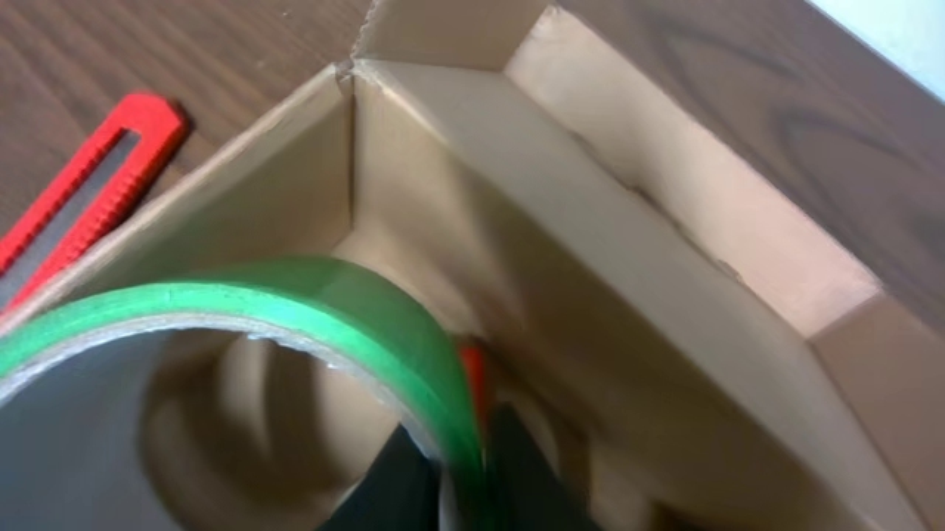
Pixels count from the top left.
* **planar TCP move to the red utility knife:** 143 millimetres to the left and 20 millimetres up
* **gripper advance to level with the red utility knife:** 100 millimetres
